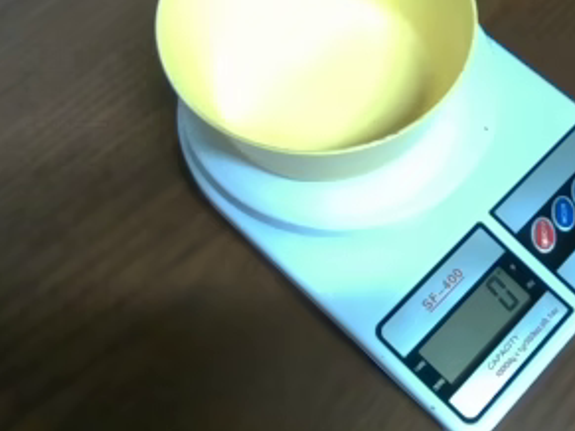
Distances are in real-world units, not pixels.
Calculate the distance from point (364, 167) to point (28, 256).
16.0 centimeters
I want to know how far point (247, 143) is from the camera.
22.9 centimeters
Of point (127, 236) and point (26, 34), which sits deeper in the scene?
Point (26, 34)
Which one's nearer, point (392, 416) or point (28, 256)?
Point (392, 416)
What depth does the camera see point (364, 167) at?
24.8 centimeters
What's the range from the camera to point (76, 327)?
29.1 centimeters
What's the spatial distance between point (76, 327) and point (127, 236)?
4.6 centimeters
